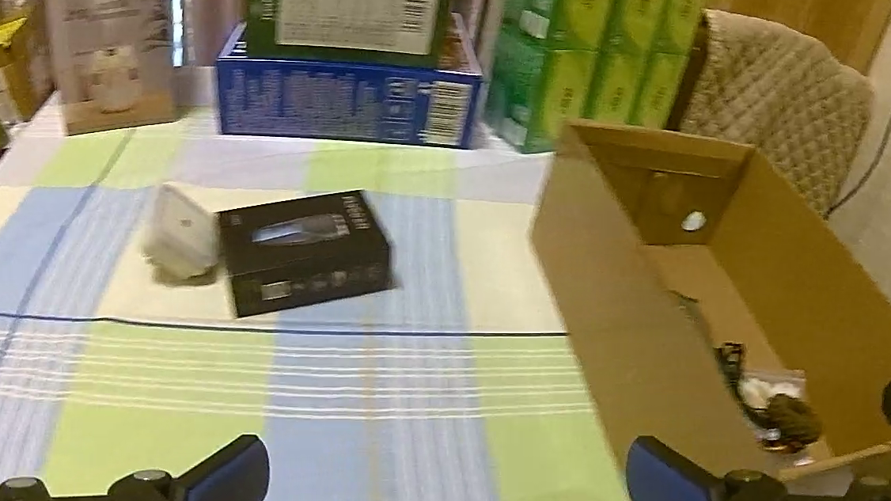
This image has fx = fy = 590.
How about the black product box seen at (312, 250), does it exceed 20 centimetres across?
no
Of the two, the green carton seen at (541, 85) and the black product box seen at (312, 250), which is closest to the camera?
the black product box
